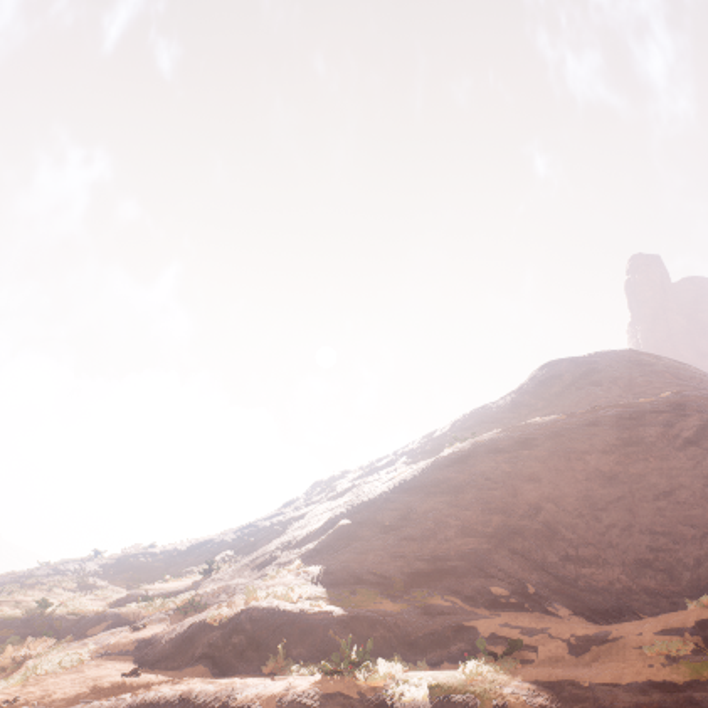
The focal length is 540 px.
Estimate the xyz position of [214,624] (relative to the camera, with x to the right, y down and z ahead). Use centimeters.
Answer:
(-295, 585, 1121)

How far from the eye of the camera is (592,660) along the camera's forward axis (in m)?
7.55

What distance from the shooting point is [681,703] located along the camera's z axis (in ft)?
18.4

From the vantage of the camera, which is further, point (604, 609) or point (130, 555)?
point (130, 555)

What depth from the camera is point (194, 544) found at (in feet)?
102

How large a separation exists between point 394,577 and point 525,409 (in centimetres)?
2151

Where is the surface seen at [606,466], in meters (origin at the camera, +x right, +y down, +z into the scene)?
(7.63, 3.49, 15.48)

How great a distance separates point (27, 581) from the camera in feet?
86.3

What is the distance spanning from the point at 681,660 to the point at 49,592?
26671mm

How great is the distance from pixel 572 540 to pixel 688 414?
6464 mm

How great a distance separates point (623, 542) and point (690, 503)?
7.51 ft

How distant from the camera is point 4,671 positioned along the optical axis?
42.5 feet

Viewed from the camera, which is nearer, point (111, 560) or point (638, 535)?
point (638, 535)

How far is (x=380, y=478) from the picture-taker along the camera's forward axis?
27.0 m

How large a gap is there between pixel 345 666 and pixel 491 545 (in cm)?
667

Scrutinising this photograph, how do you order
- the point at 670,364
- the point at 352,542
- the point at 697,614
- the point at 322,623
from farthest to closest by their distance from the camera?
the point at 670,364
the point at 352,542
the point at 322,623
the point at 697,614

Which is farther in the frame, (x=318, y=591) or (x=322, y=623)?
(x=318, y=591)

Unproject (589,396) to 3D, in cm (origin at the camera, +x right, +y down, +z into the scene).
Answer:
(1349, 259, 2970)

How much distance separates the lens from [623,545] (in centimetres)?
1309

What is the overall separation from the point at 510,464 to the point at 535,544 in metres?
3.78

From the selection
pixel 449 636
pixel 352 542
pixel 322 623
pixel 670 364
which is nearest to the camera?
pixel 449 636

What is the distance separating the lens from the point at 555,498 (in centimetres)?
1488

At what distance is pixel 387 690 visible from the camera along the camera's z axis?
274 inches
